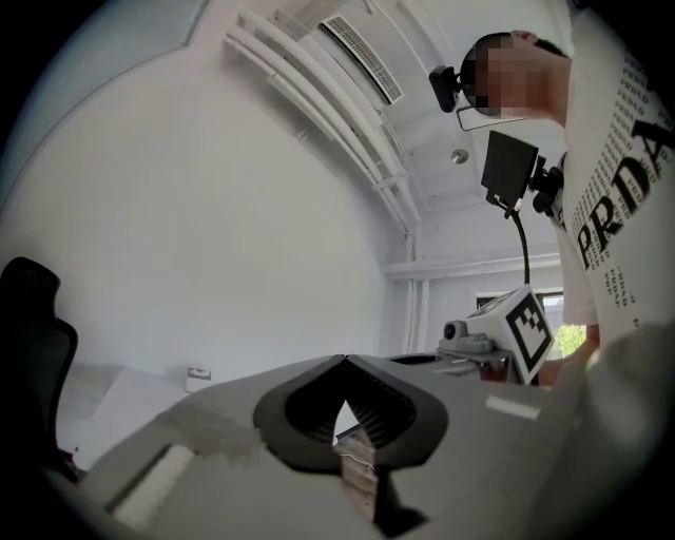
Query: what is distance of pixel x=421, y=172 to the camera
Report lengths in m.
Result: around 2.047 m
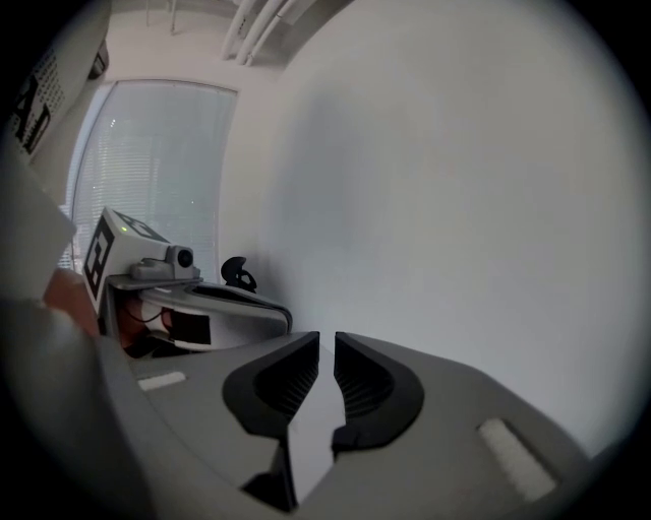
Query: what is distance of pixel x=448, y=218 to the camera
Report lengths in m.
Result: around 0.238 m
